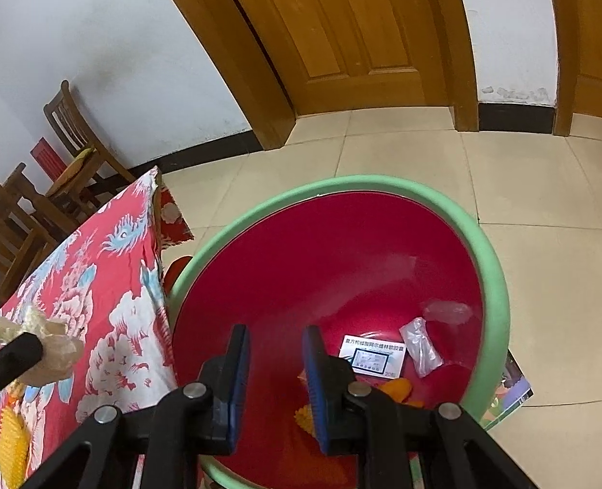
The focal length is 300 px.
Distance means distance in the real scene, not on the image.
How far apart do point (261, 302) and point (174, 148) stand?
5.032ft

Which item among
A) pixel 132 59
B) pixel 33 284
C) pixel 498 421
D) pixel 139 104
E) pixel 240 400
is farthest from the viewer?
pixel 139 104

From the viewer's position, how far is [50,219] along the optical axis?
1.043 metres

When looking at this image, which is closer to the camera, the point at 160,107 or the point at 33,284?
the point at 33,284

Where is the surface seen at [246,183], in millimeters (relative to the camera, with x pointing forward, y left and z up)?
(1290, 240, 271)

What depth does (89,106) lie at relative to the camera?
4.382ft

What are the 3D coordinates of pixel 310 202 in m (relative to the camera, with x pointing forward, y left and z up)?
(0.260, -0.009, 0.037)

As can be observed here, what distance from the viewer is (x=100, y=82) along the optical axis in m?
1.182

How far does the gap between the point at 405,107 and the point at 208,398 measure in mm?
1438

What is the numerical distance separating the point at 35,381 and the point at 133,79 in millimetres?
1566

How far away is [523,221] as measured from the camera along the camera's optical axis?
700mm

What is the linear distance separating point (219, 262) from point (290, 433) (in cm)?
21.6

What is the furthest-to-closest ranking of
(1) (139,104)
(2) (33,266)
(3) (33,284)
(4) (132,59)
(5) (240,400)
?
(1) (139,104)
(4) (132,59)
(2) (33,266)
(3) (33,284)
(5) (240,400)

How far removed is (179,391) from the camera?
0.072 m

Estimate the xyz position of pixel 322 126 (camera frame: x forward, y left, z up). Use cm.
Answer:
(135.4, -10.9, 56.9)

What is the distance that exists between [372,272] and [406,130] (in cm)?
102.8

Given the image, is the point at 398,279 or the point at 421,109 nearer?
the point at 398,279

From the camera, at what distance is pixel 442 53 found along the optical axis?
0.932 metres

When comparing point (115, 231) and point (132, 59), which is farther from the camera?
point (132, 59)

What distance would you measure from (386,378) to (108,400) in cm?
31.1

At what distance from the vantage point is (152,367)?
0.166 m

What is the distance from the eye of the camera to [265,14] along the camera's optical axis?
1041 mm

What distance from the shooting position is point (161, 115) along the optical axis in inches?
53.34
